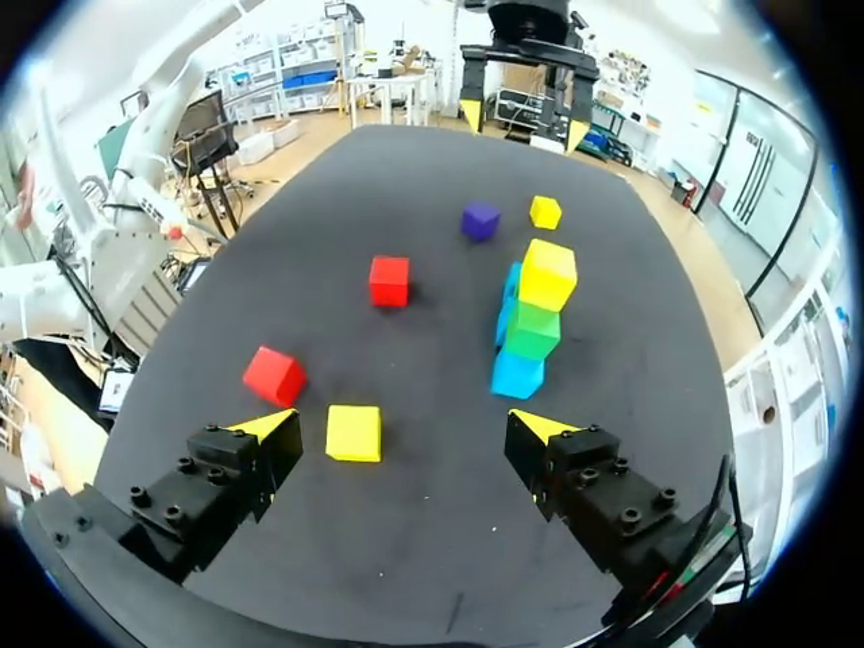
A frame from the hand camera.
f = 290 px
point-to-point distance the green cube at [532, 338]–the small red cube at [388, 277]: 5 inches
